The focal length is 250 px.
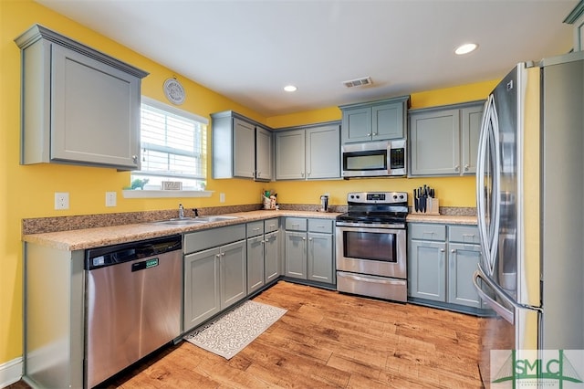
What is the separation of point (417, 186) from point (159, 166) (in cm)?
311

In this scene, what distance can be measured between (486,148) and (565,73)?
1.52 ft

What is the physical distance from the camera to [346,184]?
376 cm

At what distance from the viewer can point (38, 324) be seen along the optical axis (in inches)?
63.7

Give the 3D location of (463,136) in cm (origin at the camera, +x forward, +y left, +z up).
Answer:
(290, -195, 66)

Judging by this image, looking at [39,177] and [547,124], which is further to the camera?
[39,177]

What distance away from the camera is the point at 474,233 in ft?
8.43

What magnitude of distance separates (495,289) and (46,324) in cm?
263

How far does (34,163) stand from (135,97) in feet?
2.68

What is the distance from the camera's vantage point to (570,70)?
1.11m

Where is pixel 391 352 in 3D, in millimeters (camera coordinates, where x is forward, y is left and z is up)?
(1974, -769, -1222)

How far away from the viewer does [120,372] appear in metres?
1.72

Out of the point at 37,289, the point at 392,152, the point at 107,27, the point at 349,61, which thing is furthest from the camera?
the point at 392,152

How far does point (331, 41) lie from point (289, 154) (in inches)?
73.9

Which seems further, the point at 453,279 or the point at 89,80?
the point at 453,279

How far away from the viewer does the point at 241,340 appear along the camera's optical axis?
212cm

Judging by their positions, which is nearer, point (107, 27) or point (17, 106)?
point (17, 106)

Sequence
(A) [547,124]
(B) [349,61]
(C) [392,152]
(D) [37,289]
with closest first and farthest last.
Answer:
(A) [547,124]
(D) [37,289]
(B) [349,61]
(C) [392,152]

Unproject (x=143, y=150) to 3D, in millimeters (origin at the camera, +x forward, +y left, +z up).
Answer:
(2477, 1445, 431)

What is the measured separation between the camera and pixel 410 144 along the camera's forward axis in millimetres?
3150

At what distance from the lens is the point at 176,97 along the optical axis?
273cm

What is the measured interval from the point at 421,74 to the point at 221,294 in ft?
10.3

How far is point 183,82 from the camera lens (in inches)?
112
